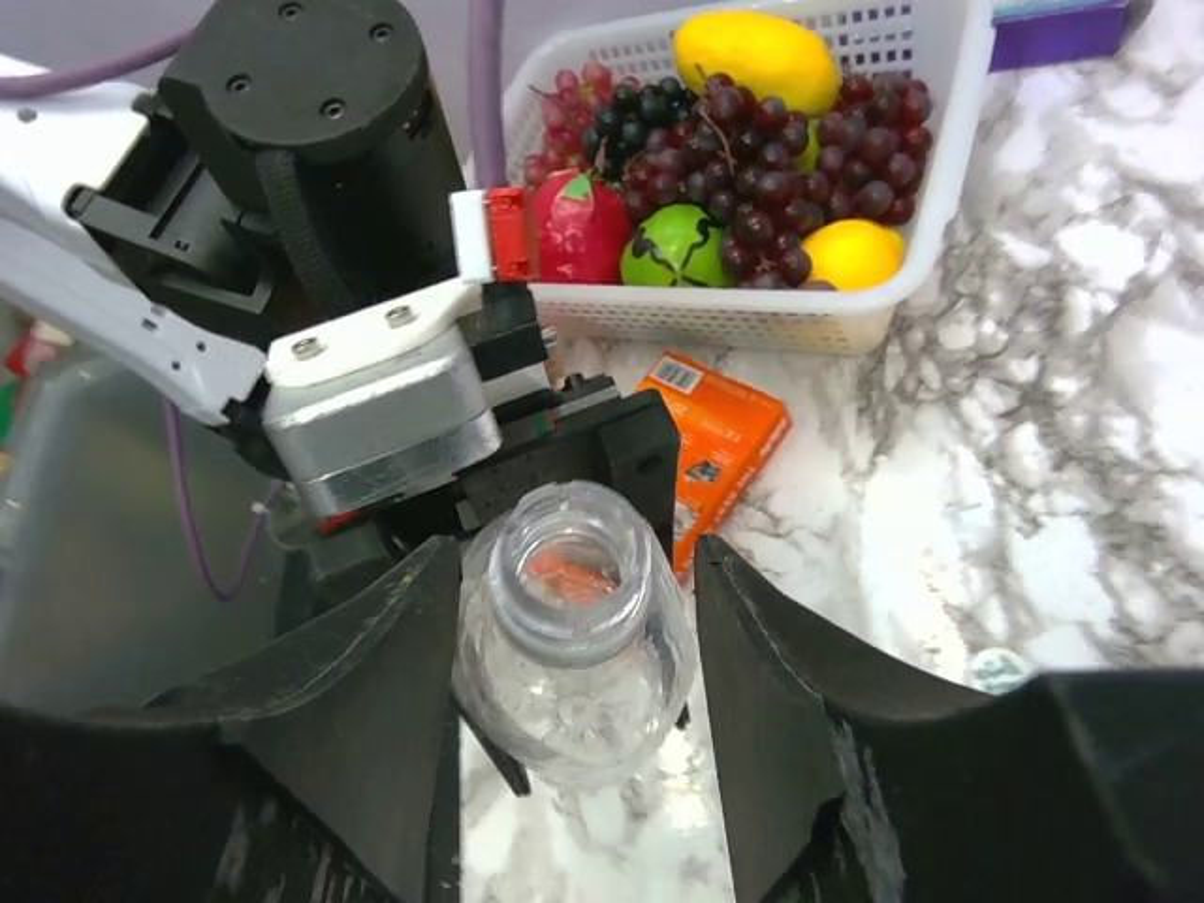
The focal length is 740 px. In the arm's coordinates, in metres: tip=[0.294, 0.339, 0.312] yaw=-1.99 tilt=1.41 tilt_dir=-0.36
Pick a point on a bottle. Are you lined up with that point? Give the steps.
Bottle: at (578, 621)
Spot straight below the gripper: (788, 758)
Gap right in the picture ≈ -0.008 m
Gap up in the picture ≈ -0.008 m (measured parallel to the ground, though from here the point appears above the landing spot)
Picture right, in the arm's axes = (cos(yaw), sin(yaw)) = (cos(-1.99), sin(-1.99)) = (-0.407, -0.913)
Picture up, in the arm's axes = (-sin(yaw), cos(yaw)) = (0.913, -0.407)
Move = gap right · picture right + gap up · picture up = -0.008 · (-0.407, -0.913) + (-0.008) · (0.913, -0.407) = (-0.004, 0.011) m
New position = tip + move = (0.294, 0.339) + (-0.004, 0.011) = (0.290, 0.350) m
Distance to move = √((-0.004)² + 0.011²) = 0.012 m
Lined up (within 0.02 m)? 0.012 < 0.02, so yes
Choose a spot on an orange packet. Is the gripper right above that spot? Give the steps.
Orange packet: at (734, 424)
Spot straight below the gripper: (788, 758)
Gap right in the picture ≈ -0.004 m
Gap up in the picture ≈ 0.193 m
Picture right, in the arm's axes = (cos(yaw), sin(yaw)) = (cos(-1.99), sin(-1.99)) = (-0.407, -0.913)
Picture up, in the arm's axes = (-sin(yaw), cos(yaw)) = (0.913, -0.407)
Move = gap right · picture right + gap up · picture up = -0.004 · (-0.407, -0.913) + 0.193 · (0.913, -0.407) = (0.178, -0.075) m
New position = tip + move = (0.294, 0.339) + (0.178, -0.075) = (0.472, 0.264) m
Distance to move = √(0.178² + (-0.075)²) = 0.193 m
Lined up (within 0.02 m)? 0.193 ≥ 0.02, so no
